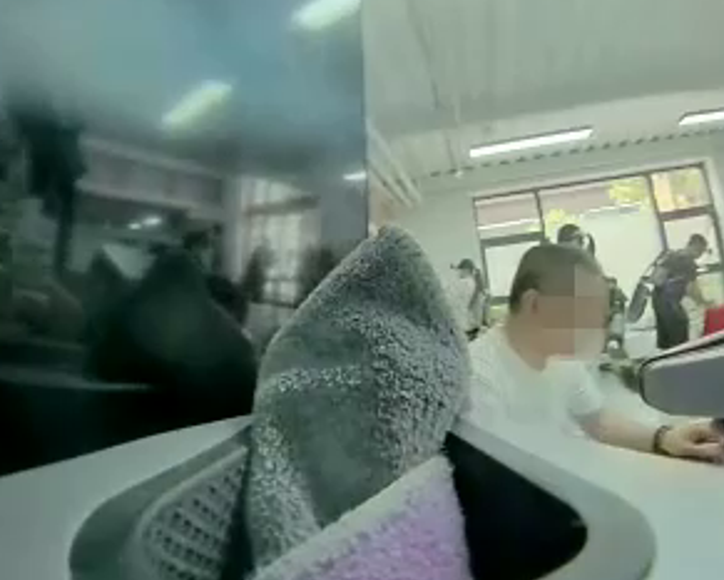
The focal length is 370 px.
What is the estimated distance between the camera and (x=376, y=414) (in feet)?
0.29

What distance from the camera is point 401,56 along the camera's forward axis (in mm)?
2594

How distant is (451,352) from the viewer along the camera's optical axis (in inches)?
3.98

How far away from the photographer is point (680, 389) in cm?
16.3

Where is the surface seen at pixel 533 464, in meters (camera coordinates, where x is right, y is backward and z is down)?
(0.039, -0.081, 0.041)

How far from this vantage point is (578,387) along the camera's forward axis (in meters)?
0.90

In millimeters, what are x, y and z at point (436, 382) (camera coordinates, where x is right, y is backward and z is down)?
(19, -97, 24)

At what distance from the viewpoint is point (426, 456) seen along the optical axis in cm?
8.9

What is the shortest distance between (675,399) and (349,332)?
0.611 feet

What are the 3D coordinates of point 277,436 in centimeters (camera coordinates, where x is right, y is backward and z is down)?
(-2.0, -8.8, 3.5)

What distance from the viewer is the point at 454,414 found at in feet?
0.32

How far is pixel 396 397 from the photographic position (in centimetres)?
9.2

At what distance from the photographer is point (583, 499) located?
0.07 m
